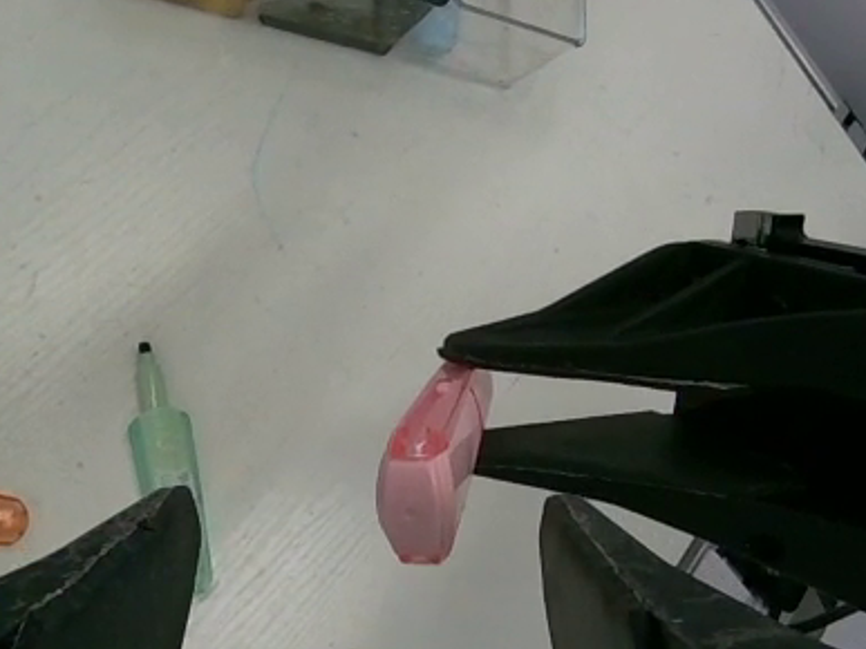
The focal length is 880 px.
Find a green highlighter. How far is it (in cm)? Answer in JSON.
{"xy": [162, 437], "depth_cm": 39.1}
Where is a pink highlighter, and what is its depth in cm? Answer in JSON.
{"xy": [430, 455], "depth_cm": 16.0}
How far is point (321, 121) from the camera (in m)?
0.456
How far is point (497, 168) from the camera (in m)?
0.503
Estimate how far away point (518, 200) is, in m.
0.506
